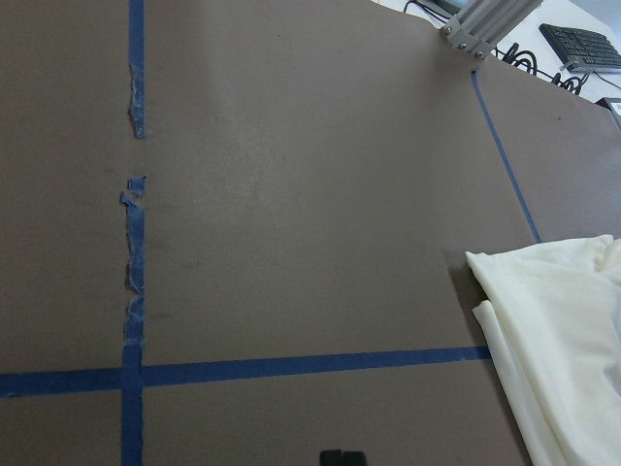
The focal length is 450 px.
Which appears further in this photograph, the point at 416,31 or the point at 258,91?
the point at 416,31

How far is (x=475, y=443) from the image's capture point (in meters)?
0.307

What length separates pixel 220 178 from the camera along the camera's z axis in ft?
0.975

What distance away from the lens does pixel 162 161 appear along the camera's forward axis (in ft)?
0.919

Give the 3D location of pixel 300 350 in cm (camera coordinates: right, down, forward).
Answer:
(-0.6, 6.9, 27.0)

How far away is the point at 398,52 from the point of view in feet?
1.621

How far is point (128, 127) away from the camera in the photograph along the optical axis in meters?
0.279

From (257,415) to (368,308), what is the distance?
0.108 meters

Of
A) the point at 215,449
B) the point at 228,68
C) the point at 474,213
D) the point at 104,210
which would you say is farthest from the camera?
the point at 474,213

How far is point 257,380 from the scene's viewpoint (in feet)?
0.817

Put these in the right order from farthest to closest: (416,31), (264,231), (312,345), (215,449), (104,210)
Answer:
1. (416,31)
2. (264,231)
3. (312,345)
4. (104,210)
5. (215,449)

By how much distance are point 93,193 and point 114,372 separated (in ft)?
0.322

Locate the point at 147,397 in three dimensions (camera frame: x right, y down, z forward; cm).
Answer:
(-7.8, 7.8, 21.7)

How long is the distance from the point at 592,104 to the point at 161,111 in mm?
746

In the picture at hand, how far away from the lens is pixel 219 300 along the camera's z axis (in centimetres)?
25.9

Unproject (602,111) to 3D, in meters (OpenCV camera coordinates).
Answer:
(0.497, -0.213, 0.767)

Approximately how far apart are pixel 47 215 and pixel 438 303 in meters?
0.270

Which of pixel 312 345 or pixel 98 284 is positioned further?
pixel 312 345

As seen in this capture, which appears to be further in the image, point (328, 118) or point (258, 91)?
point (328, 118)

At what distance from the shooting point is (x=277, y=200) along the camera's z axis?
1.028 ft

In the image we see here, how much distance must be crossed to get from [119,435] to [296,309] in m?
0.118

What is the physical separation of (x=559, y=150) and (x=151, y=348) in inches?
22.82

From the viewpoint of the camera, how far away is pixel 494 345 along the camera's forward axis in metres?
0.353
